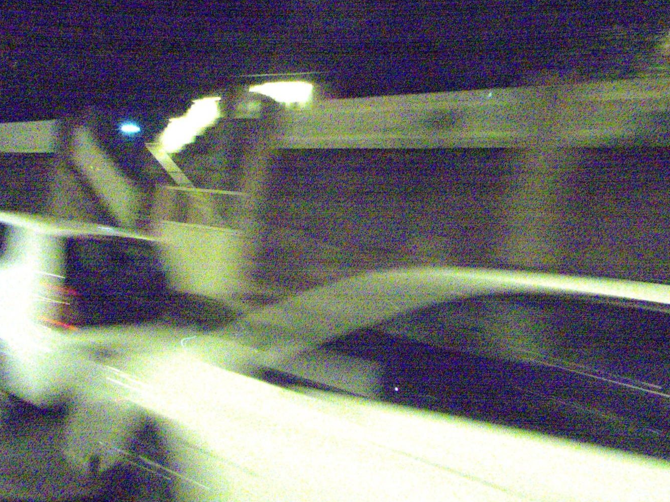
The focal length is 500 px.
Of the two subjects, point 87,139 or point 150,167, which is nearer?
point 87,139

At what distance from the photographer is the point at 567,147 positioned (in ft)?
16.8

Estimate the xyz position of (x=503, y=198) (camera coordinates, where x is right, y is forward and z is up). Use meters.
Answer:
(1.79, 5.39, 0.54)

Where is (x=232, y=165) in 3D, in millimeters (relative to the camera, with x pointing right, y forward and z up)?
(-2049, 9856, 1639)

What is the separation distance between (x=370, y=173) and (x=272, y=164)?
5.03 ft

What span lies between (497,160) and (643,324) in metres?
4.15

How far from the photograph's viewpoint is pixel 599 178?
498cm

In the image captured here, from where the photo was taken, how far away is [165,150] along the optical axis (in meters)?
10.8

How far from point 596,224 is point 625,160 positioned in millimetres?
635

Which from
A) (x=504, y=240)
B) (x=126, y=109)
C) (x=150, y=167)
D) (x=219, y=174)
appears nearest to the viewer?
(x=504, y=240)

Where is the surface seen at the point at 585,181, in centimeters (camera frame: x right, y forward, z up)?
(248, 504, 67)

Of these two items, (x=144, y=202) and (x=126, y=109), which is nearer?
(x=144, y=202)

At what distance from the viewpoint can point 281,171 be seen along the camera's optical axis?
22.4 ft

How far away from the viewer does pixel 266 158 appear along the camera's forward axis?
23.0 ft

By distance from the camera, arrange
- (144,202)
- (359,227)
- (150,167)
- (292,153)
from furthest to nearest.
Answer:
(150,167) > (144,202) > (292,153) > (359,227)

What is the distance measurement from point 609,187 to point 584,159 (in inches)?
13.9

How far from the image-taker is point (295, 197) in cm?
668

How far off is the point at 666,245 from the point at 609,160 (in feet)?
3.05

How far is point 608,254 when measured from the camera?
191 inches

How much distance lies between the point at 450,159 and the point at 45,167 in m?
8.06

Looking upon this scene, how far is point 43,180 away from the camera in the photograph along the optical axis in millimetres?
9618

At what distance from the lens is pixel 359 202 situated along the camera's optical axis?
6.23 meters
